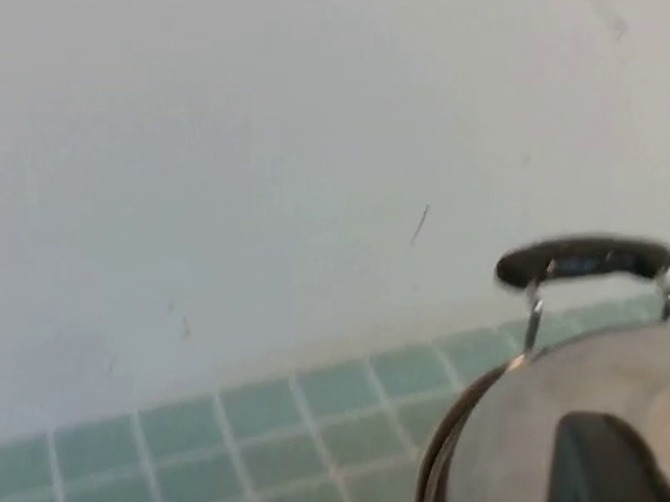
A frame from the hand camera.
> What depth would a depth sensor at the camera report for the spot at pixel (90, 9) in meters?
Approximately 0.483 metres.
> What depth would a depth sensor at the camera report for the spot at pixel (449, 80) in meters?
Approximately 0.586 metres.
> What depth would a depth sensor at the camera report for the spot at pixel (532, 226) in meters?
Approximately 0.672 metres.
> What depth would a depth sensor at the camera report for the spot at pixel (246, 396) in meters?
Approximately 0.626 metres.
